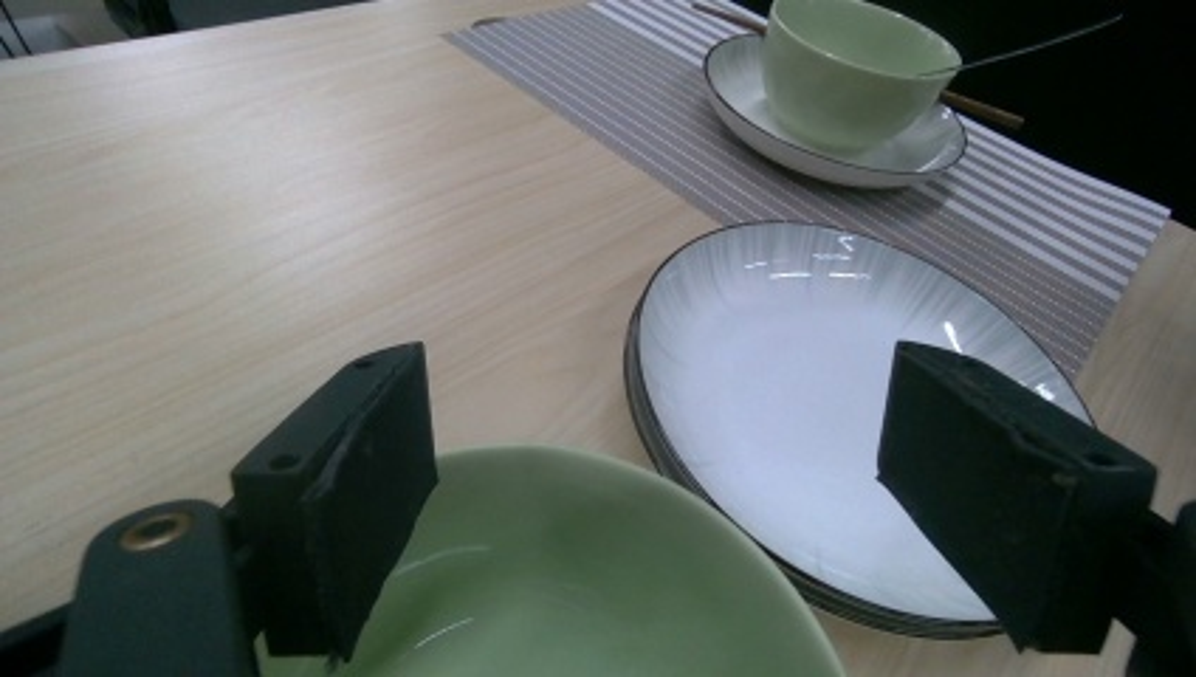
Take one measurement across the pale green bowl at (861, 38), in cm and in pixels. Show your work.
True span ≈ 10.8 cm
Edge pixels: (763, 76), (952, 76)
Apparent span = 952 - 763 = 189 px
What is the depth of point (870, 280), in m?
0.288
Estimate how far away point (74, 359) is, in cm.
22.4
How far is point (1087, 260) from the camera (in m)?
0.383
